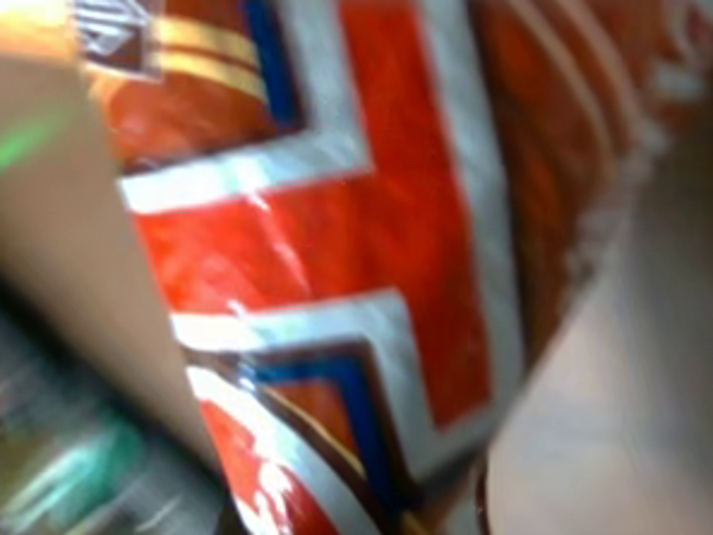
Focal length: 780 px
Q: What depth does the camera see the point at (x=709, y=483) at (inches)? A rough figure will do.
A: 5 inches.
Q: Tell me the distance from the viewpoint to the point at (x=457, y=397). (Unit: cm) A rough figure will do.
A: 6 centimetres.
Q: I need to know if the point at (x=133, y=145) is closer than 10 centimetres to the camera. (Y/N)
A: Y.
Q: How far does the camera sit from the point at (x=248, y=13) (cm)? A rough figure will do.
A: 6 centimetres.
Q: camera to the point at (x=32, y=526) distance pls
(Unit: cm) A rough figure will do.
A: 31 centimetres.
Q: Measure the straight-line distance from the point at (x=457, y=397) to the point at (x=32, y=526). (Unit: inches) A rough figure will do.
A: 12 inches.
